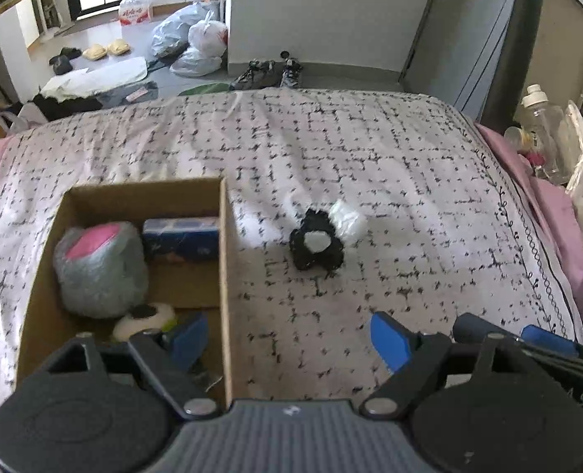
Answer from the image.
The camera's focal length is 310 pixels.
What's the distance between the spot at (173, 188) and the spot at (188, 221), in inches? 1.4 inches.
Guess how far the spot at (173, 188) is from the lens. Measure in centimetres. 24.4 centimetres.
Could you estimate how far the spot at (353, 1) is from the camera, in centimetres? 107.6 centimetres.
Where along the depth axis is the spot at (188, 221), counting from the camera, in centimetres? 26.3 centimetres.
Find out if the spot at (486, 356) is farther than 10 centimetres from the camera No.
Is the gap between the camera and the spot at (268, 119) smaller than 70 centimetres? Yes.
